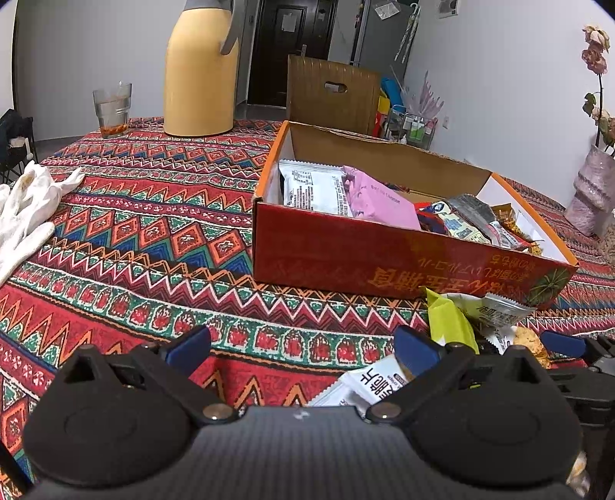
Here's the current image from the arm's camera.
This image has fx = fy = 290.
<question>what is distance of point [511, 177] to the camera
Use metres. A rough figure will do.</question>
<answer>0.99 m</answer>
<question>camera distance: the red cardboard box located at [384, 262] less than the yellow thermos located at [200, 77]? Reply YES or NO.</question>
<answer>YES</answer>
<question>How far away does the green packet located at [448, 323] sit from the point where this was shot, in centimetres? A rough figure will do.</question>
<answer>17 cm</answer>
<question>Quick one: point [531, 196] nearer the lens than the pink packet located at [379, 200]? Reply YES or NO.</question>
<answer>NO</answer>
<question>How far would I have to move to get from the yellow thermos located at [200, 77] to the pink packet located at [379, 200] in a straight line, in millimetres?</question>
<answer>396 mm</answer>
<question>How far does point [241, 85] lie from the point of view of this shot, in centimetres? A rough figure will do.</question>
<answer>367 cm</answer>
